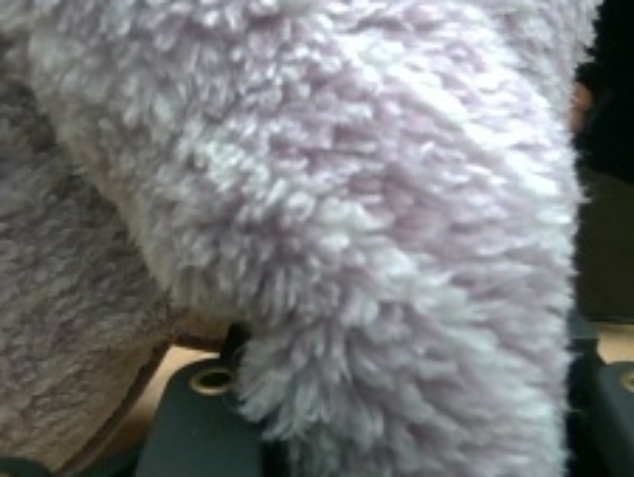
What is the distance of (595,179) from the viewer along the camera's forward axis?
186 mm

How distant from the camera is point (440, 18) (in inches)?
2.49

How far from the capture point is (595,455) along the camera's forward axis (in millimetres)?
70

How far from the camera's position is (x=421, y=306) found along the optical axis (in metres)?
0.061

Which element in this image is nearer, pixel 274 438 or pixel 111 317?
pixel 274 438

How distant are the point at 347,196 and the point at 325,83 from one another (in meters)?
0.012

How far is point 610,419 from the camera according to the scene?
0.066m

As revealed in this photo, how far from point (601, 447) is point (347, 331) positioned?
1.26 inches

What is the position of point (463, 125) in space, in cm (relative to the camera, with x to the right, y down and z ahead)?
(1.5, -1.2, 6.2)

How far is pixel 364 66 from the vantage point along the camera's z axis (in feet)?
0.204

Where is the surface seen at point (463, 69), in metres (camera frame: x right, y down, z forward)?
(0.015, -0.017, 0.063)

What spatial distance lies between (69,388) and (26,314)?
1.5 cm

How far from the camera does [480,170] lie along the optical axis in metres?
0.062

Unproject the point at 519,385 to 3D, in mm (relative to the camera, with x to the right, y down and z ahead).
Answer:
(21, 15, 63)

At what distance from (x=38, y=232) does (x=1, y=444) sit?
0.132ft

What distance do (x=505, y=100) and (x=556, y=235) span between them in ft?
0.049

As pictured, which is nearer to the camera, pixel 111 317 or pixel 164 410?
pixel 164 410

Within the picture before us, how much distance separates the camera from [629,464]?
6.0 cm

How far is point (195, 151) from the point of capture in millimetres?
65
